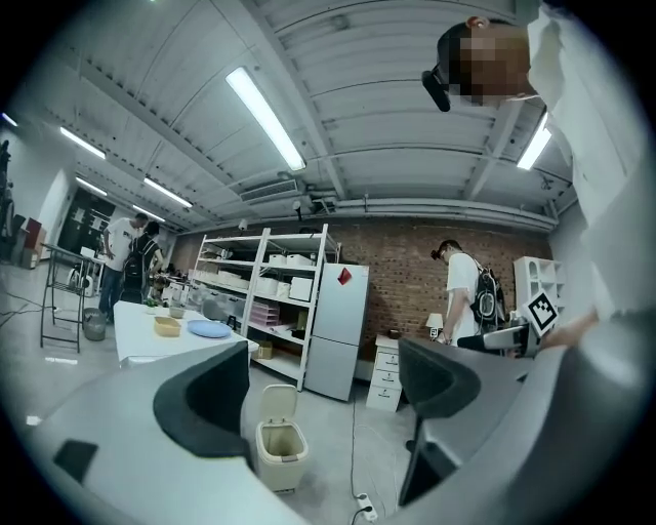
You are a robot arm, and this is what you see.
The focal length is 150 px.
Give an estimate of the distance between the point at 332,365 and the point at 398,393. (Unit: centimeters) approximately 75.0 centimeters
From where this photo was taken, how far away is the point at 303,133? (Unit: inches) approximately 59.9 inches
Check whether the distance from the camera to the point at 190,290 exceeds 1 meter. yep
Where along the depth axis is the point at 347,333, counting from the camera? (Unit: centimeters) approximately 151.7 centimeters
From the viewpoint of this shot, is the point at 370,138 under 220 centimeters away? yep
